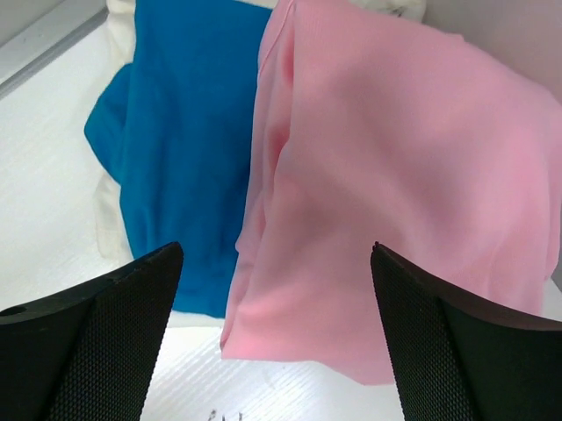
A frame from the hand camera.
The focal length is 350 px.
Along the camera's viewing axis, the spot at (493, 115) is 17 cm out.
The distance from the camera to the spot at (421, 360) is 10 cm.
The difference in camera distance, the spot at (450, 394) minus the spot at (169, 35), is -11 cm.
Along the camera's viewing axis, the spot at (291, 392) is 28 cm out.
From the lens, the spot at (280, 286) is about 18 cm away.
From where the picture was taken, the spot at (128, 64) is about 21 cm away.
